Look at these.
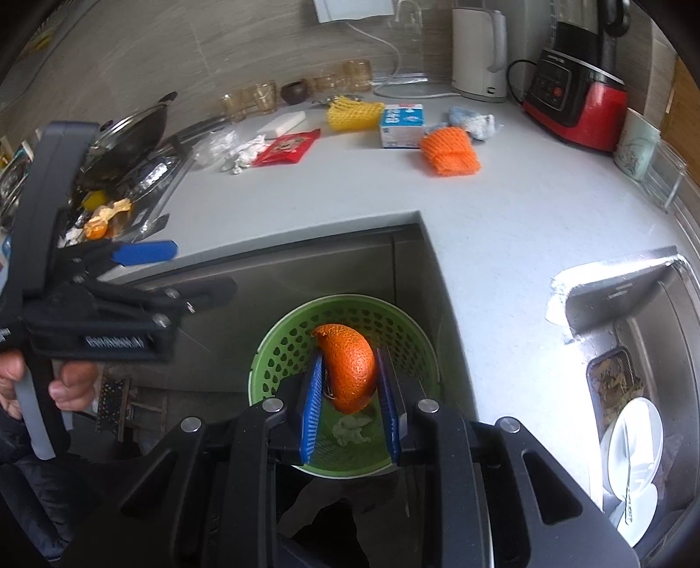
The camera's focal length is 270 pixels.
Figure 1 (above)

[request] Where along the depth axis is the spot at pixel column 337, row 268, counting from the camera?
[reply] 36.7 centimetres or so.
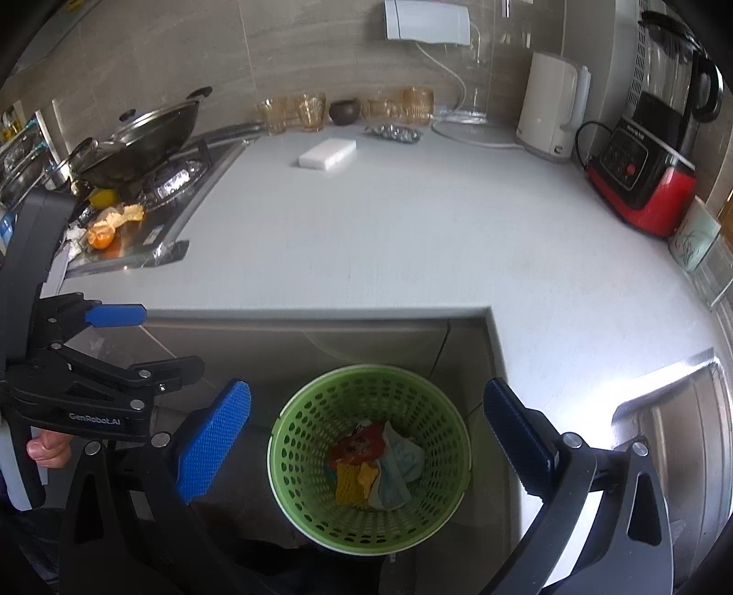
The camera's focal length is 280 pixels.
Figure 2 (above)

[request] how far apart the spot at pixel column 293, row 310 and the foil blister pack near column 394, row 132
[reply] 45.1 centimetres
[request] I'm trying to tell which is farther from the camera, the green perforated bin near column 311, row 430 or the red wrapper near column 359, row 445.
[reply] The red wrapper lies farther out.
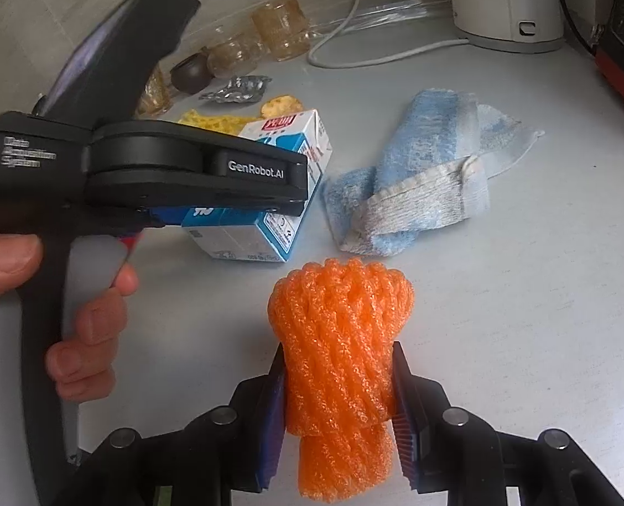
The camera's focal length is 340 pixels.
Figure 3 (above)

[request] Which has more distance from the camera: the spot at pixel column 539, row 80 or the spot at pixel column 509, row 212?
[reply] My answer is the spot at pixel column 539, row 80.
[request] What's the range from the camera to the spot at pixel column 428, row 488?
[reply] The camera is 5.9 centimetres from the spot at pixel column 428, row 488.
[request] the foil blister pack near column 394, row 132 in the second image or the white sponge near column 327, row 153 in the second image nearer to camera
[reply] The white sponge is closest.
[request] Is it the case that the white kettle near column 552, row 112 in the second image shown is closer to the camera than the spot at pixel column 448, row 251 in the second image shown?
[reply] No.
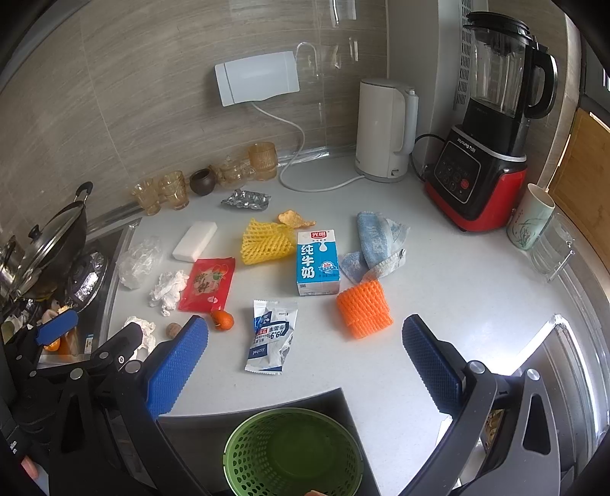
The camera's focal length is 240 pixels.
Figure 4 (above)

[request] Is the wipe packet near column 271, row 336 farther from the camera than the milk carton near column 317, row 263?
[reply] No.
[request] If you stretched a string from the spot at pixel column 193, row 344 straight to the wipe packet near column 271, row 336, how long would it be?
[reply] Straight line: 22.4 centimetres.
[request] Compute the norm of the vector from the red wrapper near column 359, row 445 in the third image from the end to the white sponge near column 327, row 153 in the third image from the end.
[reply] They're about 55.1 centimetres apart.
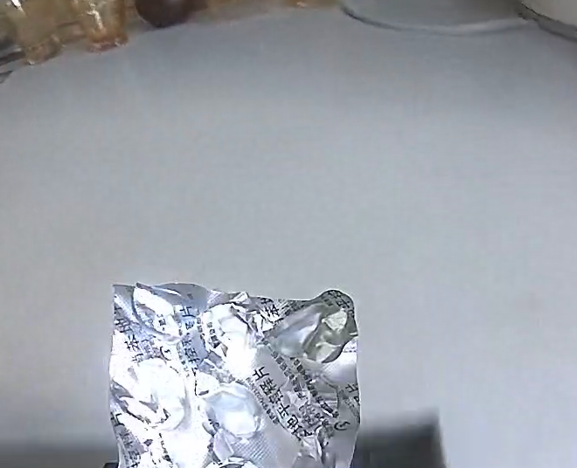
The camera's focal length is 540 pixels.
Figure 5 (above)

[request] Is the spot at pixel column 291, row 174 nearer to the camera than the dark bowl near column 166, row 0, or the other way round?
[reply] The spot at pixel column 291, row 174 is closest.
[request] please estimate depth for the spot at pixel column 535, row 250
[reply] 29.2 centimetres.
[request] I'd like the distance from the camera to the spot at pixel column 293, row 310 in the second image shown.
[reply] The depth is 27.2 centimetres.
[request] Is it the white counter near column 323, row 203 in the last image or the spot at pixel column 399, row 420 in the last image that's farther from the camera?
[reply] Farther: the white counter near column 323, row 203 in the last image
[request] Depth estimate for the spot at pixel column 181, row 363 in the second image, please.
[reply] Looks like 13.9 centimetres.
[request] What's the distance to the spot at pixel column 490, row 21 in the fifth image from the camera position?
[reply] 54.1 centimetres from the camera.
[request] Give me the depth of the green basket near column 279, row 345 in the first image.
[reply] Somewhere near 41.6 centimetres.
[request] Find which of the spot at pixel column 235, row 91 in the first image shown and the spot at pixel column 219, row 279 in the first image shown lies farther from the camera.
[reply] The spot at pixel column 235, row 91 in the first image shown is further away.
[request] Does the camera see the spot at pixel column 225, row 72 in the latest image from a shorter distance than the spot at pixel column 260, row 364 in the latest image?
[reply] No.
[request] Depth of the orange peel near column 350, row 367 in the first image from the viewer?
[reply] It's 10.5 centimetres away.
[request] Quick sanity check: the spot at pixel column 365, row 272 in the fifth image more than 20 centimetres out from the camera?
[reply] Yes.
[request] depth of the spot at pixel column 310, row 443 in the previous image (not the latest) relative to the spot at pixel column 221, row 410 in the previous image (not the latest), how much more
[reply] I'd say 24.9 centimetres.
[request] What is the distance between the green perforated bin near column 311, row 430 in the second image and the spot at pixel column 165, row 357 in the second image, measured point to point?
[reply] It's about 30.6 centimetres.
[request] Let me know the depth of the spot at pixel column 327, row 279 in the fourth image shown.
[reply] It's about 33.9 centimetres away.
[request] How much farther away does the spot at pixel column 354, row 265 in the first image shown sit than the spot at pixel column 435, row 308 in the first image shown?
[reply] 5.1 centimetres farther.
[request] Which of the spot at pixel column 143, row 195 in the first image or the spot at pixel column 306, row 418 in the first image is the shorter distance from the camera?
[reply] The spot at pixel column 306, row 418 in the first image is closest.
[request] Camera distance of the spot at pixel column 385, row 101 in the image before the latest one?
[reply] Approximately 41.2 centimetres.
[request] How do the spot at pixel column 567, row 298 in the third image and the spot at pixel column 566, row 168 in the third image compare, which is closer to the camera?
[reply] The spot at pixel column 567, row 298 in the third image.
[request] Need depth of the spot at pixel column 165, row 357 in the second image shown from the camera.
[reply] It's roughly 42.7 centimetres from the lens.
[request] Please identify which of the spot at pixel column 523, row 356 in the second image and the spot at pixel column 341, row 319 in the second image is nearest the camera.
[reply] It looks like the spot at pixel column 523, row 356 in the second image is nearer.
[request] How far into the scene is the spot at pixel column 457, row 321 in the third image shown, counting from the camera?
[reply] I'd estimate 15.7 centimetres.
